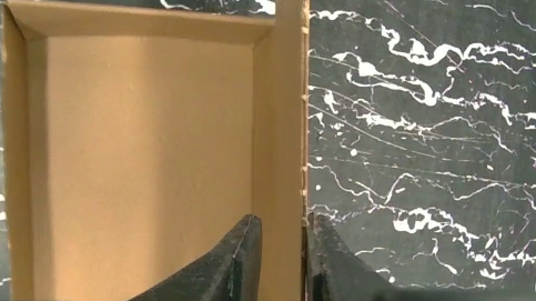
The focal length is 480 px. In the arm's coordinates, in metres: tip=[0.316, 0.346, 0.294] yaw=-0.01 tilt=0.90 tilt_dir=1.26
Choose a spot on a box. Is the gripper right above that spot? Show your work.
Box: at (153, 97)
Spot straight below the gripper: (179, 180)
Gap right in the picture ≈ -0.021 m
Gap up in the picture ≈ 0.069 m
Picture right, in the arm's axes = (cos(yaw), sin(yaw)) = (cos(-0.01), sin(-0.01)) = (1.000, -0.010)
Picture up, in the arm's axes = (-sin(yaw), cos(yaw)) = (0.010, 1.000)
Move = gap right × picture right + gap up × picture up = -0.021 × (1.000, -0.010) + 0.069 × (0.010, 1.000) = (-0.020, 0.069) m
New position = tip + move = (0.316, 0.346) + (-0.020, 0.069) = (0.296, 0.415) m
Distance to move = √((-0.020)² + 0.069²) = 0.072 m
Lined up (within 0.02 m)? 0.072 ≥ 0.02, so no
